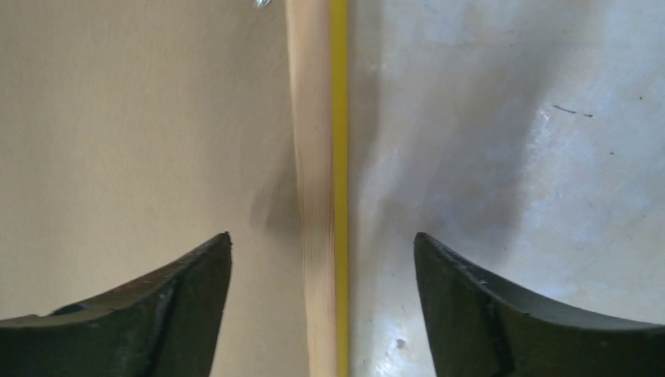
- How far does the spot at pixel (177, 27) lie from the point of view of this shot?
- about 14.8 centimeters
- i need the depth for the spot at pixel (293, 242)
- about 16.9 centimeters
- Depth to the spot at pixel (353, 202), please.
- about 15.5 centimeters
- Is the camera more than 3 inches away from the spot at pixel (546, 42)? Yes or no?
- yes
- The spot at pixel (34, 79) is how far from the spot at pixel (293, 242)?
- about 15.4 centimeters
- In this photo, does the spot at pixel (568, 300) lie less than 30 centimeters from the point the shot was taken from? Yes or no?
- yes
